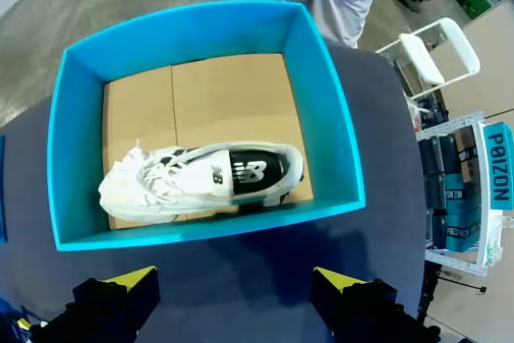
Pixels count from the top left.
- In a list sorted by decreasing x-coordinate, would an object exactly at the image centre come before or after the shoe?
A. before B. after
- A
- To push the shoe off the nearer of the photo's left and right edges, which side of it do I poke, left or right?
A. left B. right
- B
